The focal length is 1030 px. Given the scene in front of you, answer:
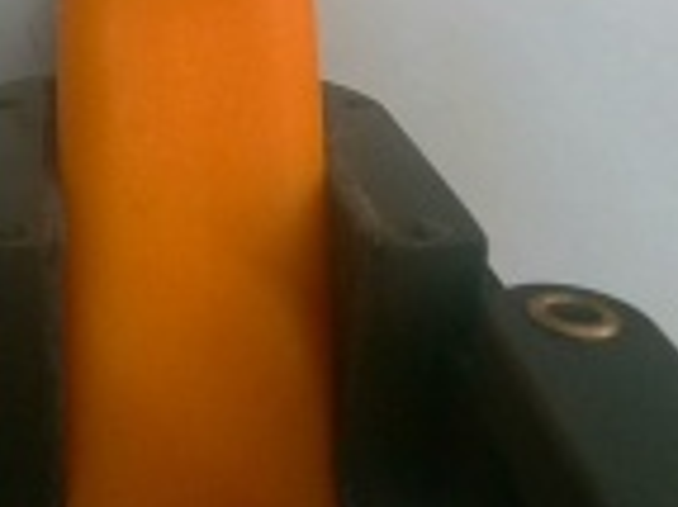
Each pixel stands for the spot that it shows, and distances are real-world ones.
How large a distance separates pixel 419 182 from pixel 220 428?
25 millimetres

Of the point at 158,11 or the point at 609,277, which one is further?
the point at 609,277

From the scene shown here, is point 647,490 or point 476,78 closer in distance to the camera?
point 647,490

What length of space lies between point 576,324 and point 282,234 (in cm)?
2.1

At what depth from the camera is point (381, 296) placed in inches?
2.94

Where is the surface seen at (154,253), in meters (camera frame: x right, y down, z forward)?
(-0.013, 0.000, 0.073)

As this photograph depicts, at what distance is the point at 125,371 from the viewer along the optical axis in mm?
73

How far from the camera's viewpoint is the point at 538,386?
0.07 meters

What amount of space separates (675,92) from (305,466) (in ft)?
0.56

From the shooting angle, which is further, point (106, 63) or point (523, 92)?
point (523, 92)

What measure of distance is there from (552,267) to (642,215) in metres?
0.03

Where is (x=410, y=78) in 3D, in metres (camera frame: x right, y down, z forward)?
(0.012, -0.031, 0.187)

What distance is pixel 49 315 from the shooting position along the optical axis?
2.72 inches

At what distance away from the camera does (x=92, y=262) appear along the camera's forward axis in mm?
73

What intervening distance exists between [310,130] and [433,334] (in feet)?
0.06

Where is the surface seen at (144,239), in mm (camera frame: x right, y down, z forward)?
(-14, -1, 73)

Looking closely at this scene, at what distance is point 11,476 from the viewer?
2.81 inches

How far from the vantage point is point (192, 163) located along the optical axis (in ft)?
0.24

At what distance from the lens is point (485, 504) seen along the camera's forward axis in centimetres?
7.6

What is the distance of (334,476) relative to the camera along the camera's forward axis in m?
0.08
